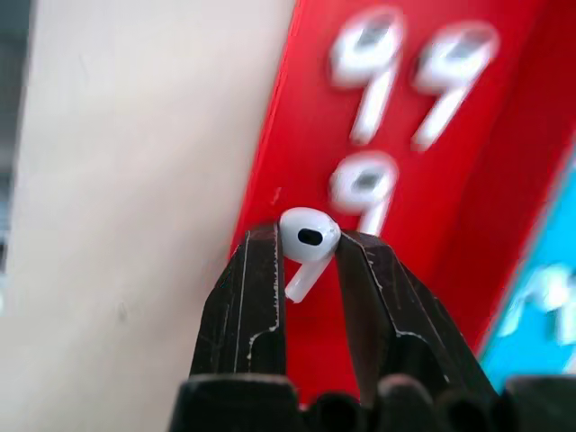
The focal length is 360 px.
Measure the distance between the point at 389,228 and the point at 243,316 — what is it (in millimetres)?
71

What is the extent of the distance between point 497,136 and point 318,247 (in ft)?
0.223

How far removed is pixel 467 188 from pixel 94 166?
0.386ft

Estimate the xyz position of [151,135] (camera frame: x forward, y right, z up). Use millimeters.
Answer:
(102, -38, 23)

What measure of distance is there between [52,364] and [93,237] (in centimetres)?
5.0

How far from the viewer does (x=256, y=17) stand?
0.096 metres

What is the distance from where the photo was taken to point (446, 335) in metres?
0.062

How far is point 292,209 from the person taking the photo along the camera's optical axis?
0.353ft

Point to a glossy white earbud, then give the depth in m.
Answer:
[308, 237], 0.102 m

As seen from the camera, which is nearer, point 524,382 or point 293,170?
point 524,382

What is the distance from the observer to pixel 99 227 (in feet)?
0.355

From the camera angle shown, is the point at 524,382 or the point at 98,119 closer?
the point at 524,382

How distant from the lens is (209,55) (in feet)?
0.322

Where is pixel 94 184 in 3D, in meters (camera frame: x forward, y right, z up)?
(0.105, -0.056, 0.009)

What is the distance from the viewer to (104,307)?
11.6 cm

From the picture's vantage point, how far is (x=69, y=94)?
3.80 inches

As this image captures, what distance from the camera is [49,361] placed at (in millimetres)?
119

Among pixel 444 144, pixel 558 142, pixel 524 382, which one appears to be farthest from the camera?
pixel 444 144
